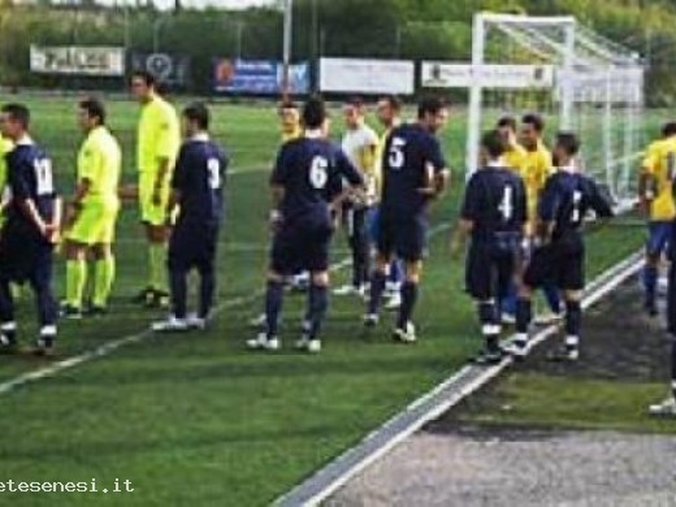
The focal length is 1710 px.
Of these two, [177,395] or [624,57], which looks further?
[624,57]

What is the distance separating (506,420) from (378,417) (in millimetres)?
866

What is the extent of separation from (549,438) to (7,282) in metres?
4.35

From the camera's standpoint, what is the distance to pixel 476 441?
1054cm

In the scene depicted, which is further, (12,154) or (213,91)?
(213,91)

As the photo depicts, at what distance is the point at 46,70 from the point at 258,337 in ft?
200

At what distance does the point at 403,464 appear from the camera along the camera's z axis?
9.73 meters

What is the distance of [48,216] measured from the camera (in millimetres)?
12666

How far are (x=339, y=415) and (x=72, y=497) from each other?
9.03ft

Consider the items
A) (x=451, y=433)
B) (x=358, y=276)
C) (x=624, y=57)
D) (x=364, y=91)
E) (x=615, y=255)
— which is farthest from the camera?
(x=364, y=91)

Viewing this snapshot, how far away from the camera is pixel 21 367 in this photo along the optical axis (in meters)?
12.4

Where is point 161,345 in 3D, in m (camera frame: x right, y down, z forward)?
(-1.40, 0.73, 13.60)

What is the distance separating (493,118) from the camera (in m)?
29.5

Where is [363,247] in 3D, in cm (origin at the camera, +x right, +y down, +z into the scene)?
(25, -6, 1692)

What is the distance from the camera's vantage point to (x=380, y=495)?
8982mm

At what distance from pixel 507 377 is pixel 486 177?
61.0 inches

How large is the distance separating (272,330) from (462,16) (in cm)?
6730

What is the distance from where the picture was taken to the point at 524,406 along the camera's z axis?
11740mm

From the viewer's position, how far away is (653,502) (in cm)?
899

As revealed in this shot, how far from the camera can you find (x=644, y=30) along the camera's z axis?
62871 millimetres

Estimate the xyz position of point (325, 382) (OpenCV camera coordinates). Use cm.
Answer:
(-9, 92, 1213)

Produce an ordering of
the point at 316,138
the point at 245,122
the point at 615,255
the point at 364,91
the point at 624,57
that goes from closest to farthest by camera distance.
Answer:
the point at 316,138 → the point at 615,255 → the point at 624,57 → the point at 245,122 → the point at 364,91

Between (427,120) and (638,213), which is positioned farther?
(638,213)
